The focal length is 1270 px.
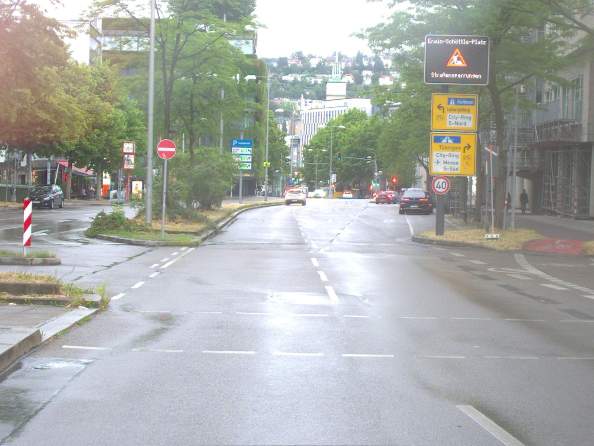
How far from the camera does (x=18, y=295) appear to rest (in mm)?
16876

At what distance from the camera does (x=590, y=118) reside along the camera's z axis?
67596mm

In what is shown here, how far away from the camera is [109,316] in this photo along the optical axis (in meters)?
16.1

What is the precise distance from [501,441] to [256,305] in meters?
9.98

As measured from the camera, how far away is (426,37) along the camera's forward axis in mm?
47879

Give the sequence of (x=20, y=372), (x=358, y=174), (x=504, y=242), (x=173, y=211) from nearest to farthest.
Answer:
(x=20, y=372) → (x=504, y=242) → (x=358, y=174) → (x=173, y=211)

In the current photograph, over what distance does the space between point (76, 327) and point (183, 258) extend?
54.2 ft

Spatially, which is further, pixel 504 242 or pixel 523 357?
pixel 504 242

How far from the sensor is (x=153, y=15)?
46278 millimetres

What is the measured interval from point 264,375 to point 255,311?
596cm

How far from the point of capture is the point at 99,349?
1259 centimetres

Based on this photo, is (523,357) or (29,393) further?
(523,357)

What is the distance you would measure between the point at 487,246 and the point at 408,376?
87.7ft

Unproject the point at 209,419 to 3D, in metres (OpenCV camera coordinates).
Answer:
(-0.61, 1.36, 8.86)

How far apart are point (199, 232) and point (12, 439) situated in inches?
1343

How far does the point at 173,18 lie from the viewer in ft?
151

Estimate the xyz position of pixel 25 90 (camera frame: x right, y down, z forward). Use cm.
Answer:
(-1511, -729, 7071)

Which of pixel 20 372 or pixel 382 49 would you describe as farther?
pixel 382 49

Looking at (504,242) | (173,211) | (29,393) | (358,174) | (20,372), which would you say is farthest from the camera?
(173,211)

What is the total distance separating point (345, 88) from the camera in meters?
42.0

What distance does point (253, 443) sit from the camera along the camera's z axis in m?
8.15

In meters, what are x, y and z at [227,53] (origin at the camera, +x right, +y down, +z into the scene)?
(-2.72, -6.55, 49.46)

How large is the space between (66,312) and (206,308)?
218 cm
